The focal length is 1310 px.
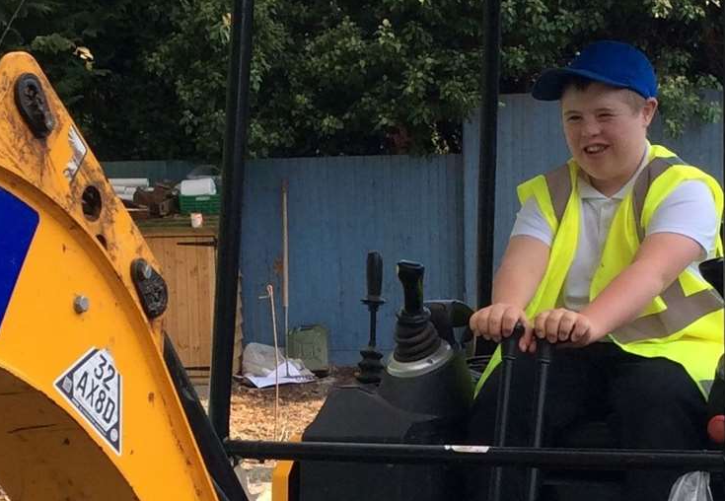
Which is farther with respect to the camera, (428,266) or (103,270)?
(428,266)

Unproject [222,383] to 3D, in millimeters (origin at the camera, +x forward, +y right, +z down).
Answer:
(3077, -325, 308)

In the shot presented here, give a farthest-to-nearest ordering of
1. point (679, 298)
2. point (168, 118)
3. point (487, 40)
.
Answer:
point (168, 118), point (487, 40), point (679, 298)

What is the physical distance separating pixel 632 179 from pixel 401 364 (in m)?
0.76

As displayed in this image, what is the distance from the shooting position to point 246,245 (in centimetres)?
1391

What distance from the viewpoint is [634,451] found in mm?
2692

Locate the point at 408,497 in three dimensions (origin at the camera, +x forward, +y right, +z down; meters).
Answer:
(3.01, 0.11, 0.56)

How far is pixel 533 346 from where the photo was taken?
9.88 ft

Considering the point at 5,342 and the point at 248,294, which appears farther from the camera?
the point at 248,294

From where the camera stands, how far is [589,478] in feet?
10.2

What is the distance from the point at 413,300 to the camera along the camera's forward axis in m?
3.21

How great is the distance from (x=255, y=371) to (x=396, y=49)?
3.59 m

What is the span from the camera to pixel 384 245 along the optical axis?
13.9 metres

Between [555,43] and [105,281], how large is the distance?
38.6 feet

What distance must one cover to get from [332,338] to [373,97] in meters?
2.57

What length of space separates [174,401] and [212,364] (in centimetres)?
113

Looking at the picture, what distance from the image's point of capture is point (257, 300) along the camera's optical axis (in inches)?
547

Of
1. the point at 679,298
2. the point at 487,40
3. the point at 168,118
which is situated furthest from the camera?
the point at 168,118

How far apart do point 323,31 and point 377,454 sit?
39.2 feet

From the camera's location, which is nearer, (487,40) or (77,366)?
(77,366)

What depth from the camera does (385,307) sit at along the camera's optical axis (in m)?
12.8

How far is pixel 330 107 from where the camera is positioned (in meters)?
14.1

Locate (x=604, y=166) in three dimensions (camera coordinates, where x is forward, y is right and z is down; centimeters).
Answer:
(333, 62, -22)
